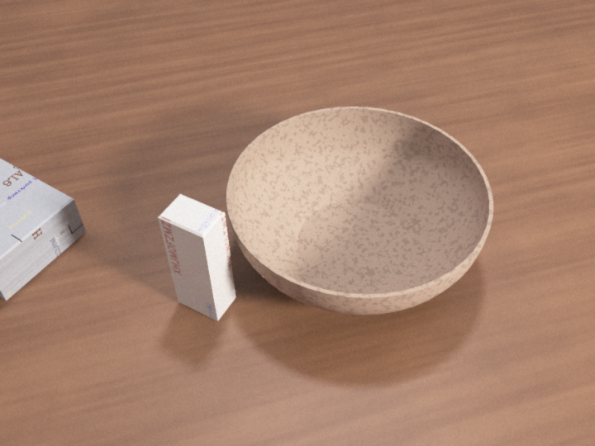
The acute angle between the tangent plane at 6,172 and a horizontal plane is 0 degrees.
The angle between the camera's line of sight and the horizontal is 48 degrees.
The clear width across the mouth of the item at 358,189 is 4 inches.
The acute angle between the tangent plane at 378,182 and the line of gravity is 57 degrees.
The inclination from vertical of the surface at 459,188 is 31 degrees.
